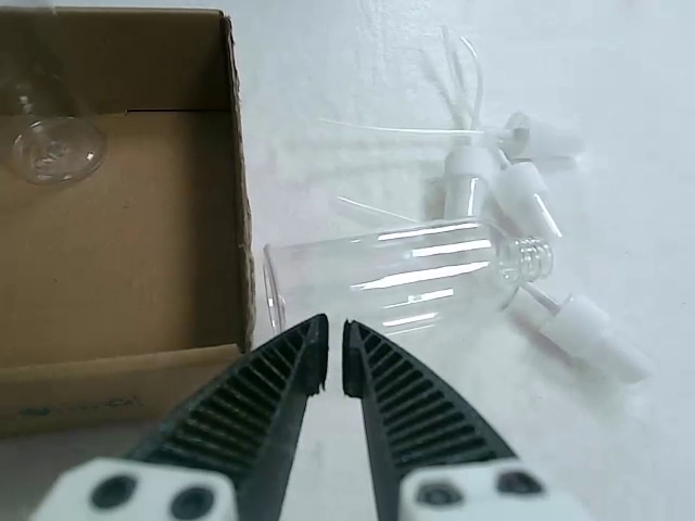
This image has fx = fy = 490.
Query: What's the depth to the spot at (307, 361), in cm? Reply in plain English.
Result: Looking through the camera, the spot at (307, 361) is about 12.2 cm away.
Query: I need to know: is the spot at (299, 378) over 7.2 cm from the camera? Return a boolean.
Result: True
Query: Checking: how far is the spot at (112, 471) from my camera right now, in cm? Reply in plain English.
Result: From the lens, the spot at (112, 471) is about 7.3 cm away.
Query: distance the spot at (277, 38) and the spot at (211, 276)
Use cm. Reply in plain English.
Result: A straight line from the spot at (277, 38) to the spot at (211, 276) would be 15.6 cm long.
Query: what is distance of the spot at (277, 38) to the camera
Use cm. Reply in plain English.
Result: The spot at (277, 38) lies at roughly 28.1 cm from the camera.
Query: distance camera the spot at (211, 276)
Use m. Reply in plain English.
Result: Measured from the camera, the spot at (211, 276) is 0.202 m away.
